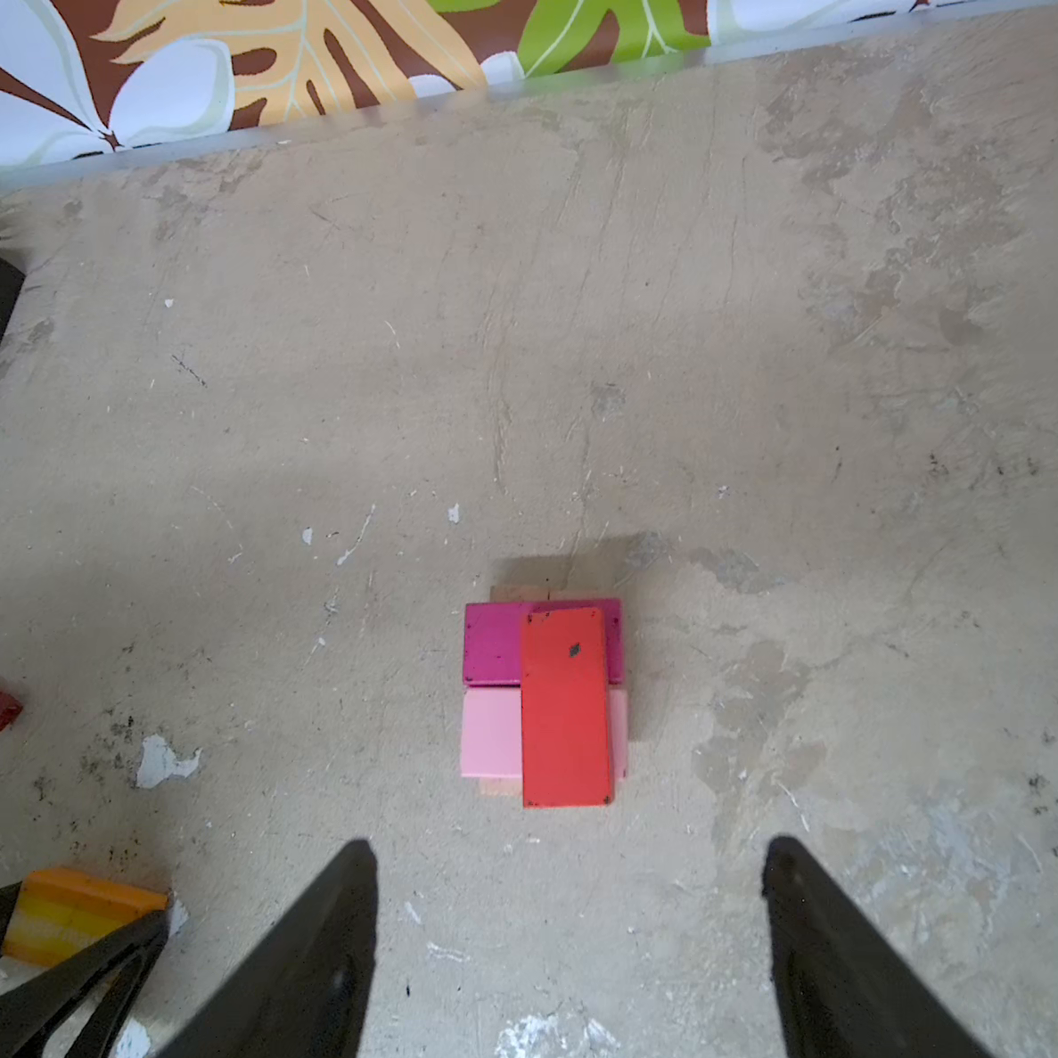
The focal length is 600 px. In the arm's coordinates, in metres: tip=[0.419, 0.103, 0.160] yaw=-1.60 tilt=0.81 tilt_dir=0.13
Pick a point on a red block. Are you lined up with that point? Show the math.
Red block: pixel (565, 722)
Where the gripper would land if lowered straight down: (623, 799)
Offset right in the image ≈ -0.015 m
Offset up in the image ≈ 0.026 m
Image right, in the arm's axes = (cos(yaw), sin(yaw)) = (cos(-1.60), sin(-1.60)) = (-0.029, -1.000)
Image up, in the arm's axes = (-sin(yaw), cos(yaw)) = (1.000, -0.029)
Move = offset right · image right + offset up · image up = -0.015 · (-0.029, -1.000) + 0.026 · (1.000, -0.029) = (0.026, 0.014) m
Goal = tip + move = (0.419, 0.103) + (0.026, 0.014) = (0.445, 0.117) m
Distance to move = √(0.026² + 0.014²) = 0.030 m
Lined up (within 0.02 m)? 0.030 ≥ 0.02, so no
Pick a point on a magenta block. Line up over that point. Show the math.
Magenta block: pixel (494, 618)
Where the gripper would land if lowered straight down: (623, 799)
Offset right in the image ≈ -0.045 m
Offset up in the image ≈ 0.062 m
Image right, in the arm's axes = (cos(yaw), sin(yaw)) = (cos(-1.60), sin(-1.60)) = (-0.029, -1.000)
Image up, in the arm's axes = (-sin(yaw), cos(yaw)) = (1.000, -0.029)
Move = offset right · image right + offset up · image up = -0.045 · (-0.029, -1.000) + 0.062 · (1.000, -0.029) = (0.063, 0.043) m
Goal = tip + move = (0.419, 0.103) + (0.063, 0.043) = (0.482, 0.146) m
Distance to move = √(0.063² + 0.043²) = 0.076 m
Lined up before the move (within 0.02 m)? 0.076 ≥ 0.02, so no
